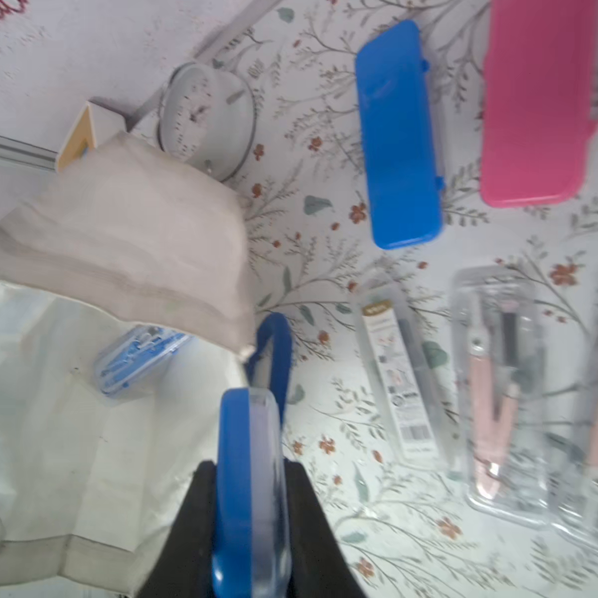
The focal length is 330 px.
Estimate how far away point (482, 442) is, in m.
0.22
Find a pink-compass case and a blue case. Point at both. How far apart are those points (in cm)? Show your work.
Pink-compass case: pixel (539, 63), depth ~ 20.2 cm
Blue case: pixel (406, 183), depth ~ 25.5 cm
Difference across the image ~ 7.6 cm
Depth difference = 25.5 - 20.2 = 5.3 cm
Straight-line distance = sqrt(difference across the image**2 + depth difference**2) = sqrt(7.6**2 + 5.3**2) = 9.3 cm
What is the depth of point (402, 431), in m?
0.25
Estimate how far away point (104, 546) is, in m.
0.28
